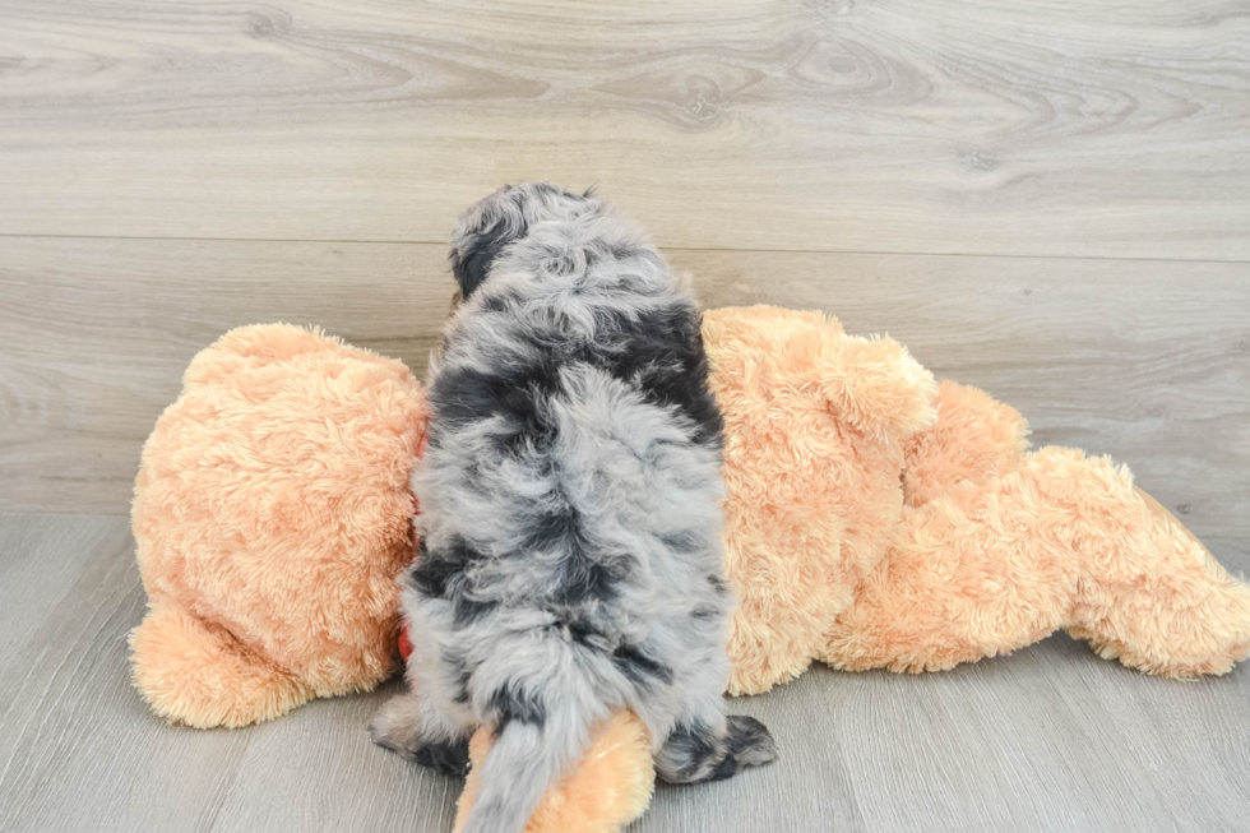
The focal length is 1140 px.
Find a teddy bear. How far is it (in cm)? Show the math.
Location: (272, 527)
Endpoints: (226, 722), (318, 332)
Size in the image = √((318 - 226)² + (722 - 332)²) = 401 px
Physical size ≈ 22.0 cm
Depth = focal length × physical size / size in the image = 1140 × 22.0 / 401 = 62.5 cm
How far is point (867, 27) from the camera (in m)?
0.71
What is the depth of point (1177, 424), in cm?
80.4
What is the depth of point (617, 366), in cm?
56.2
